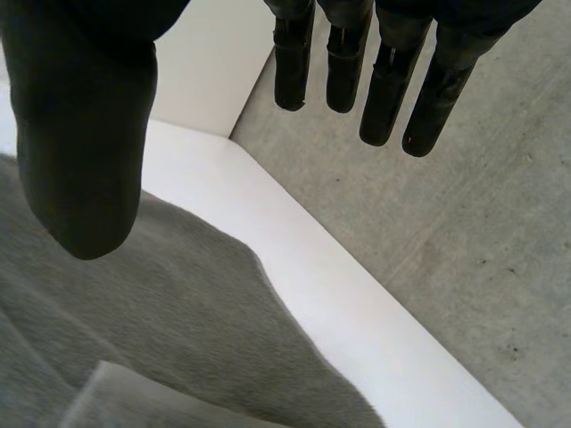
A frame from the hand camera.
i need the depth for the towel @ column 179, row 303
Answer in a sentence.
=> The z-distance from the camera to the towel @ column 179, row 303 is 37.2 cm.
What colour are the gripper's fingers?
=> Black
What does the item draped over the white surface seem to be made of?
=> It seems to be made of soft fabric.
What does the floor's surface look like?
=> Mottled, with small dark specks
